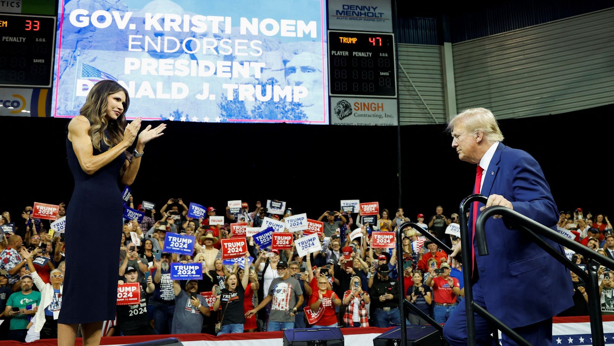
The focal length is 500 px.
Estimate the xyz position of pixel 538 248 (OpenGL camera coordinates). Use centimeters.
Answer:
(84, -27, -182)

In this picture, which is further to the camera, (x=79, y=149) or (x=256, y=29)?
(x=256, y=29)

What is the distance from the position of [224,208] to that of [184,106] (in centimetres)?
275

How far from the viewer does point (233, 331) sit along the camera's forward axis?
241 inches

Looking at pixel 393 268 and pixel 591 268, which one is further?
pixel 393 268

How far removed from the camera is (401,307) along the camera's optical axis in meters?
2.66

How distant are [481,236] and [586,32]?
42.6ft

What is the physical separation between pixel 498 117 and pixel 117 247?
41.2 feet

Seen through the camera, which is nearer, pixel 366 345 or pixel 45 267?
pixel 366 345

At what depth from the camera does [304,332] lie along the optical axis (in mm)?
3617

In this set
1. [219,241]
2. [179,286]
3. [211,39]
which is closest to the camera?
[179,286]

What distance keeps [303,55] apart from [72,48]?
432 cm

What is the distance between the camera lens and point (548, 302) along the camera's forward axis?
1788 millimetres

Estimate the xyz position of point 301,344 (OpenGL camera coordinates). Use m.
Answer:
(-0.04, -1.16, -3.42)

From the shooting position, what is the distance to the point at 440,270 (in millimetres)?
6926

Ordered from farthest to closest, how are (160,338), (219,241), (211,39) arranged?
(211,39) > (219,241) > (160,338)

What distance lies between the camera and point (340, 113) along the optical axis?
1027 centimetres

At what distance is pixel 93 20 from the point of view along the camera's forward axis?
30.7 ft

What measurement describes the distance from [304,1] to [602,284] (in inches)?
287

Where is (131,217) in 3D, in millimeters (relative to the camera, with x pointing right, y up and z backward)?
(-2777, -702, -7941)

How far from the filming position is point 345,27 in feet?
34.3

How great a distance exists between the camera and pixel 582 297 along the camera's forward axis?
665cm

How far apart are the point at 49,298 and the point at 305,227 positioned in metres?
3.56
